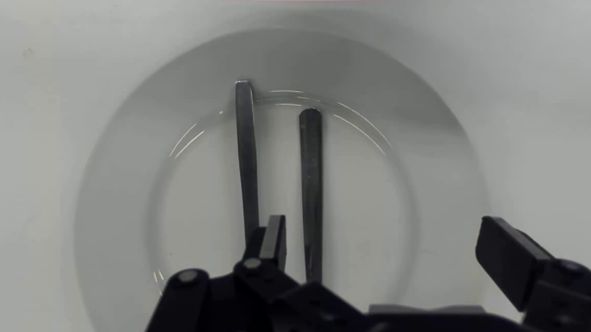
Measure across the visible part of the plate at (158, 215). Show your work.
Physical span ≈ 25.3 cm
Opposite edges: (76, 218), (471, 147)
Span in the image = sqrt((471 - 76)^2 + (218 - 147)^2) = 401 px
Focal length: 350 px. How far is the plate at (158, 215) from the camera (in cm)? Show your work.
Depth = focal length * physical span / span in the image = 350 * 25.3 / 401 = 22.1 cm
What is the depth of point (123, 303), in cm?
22.4
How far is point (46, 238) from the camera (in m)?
0.250
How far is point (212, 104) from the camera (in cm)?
23.9
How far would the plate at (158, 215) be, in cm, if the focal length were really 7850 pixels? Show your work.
Depth = focal length * physical span / span in the image = 7850 * 25.3 / 401 = 495.3 cm
